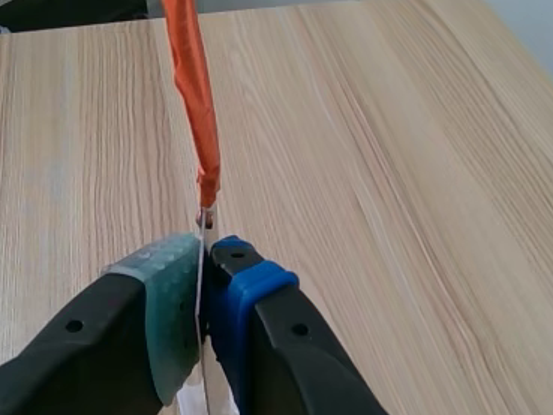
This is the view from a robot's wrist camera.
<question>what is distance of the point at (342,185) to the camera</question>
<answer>approx. 0.501 m</answer>
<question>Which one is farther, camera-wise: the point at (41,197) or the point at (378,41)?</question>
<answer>the point at (378,41)</answer>
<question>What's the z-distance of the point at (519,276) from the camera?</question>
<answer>approx. 0.439 m</answer>
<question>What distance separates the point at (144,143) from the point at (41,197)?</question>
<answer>approx. 0.102 m</answer>
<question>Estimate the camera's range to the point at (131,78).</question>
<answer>approx. 0.592 m</answer>
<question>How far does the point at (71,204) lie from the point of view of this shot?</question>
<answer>approx. 0.477 m</answer>
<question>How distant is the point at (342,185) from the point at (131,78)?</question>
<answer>approx. 0.247 m</answer>
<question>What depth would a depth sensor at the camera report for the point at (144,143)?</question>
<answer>approx. 0.528 m</answer>
